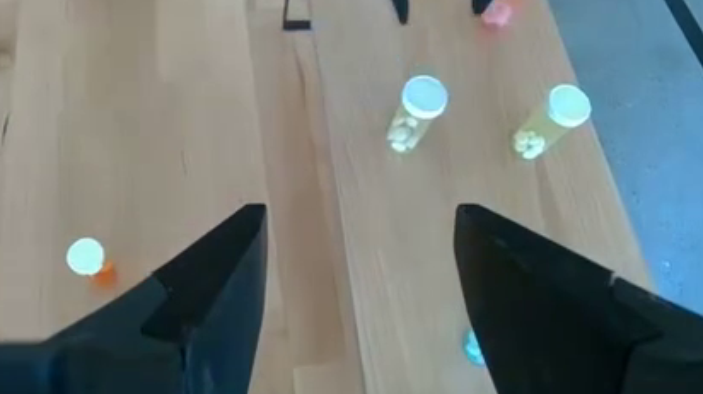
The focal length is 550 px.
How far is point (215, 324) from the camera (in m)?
0.072
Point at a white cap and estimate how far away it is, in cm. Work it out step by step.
Location: (424, 91)
Edge pixels: (401, 97), (447, 97)
Size in the image = 447 - 401 = 46 px
Actual size: about 2.8 cm
Depth = focal length * actual size / size in the image = 550 * 2.8 / 46 = 33.5 cm
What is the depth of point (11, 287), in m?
0.451
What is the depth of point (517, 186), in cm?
36.9
